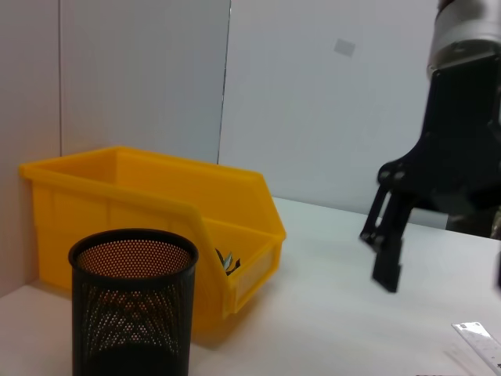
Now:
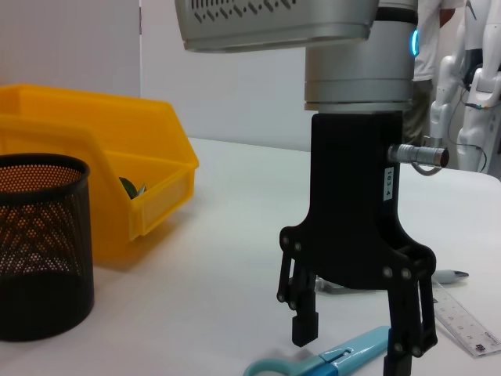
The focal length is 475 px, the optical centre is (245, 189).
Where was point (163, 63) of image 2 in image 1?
[245, 123]
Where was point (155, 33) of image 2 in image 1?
[239, 94]
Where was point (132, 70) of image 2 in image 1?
[215, 128]
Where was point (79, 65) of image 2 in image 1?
[170, 126]
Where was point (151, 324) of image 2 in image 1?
out of view
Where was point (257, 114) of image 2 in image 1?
[336, 176]
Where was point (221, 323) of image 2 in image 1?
out of view
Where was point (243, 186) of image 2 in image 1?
[323, 254]
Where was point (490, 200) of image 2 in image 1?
out of view
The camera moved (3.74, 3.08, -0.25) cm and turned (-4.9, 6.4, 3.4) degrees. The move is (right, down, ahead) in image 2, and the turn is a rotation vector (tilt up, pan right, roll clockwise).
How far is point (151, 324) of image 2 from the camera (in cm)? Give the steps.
Same point in image 1: out of view, so can't triangulate
Estimated depth ≈ 33.6 cm
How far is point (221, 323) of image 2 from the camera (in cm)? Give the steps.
Same point in image 1: out of view, so can't triangulate
Estimated depth ≈ 34.2 cm
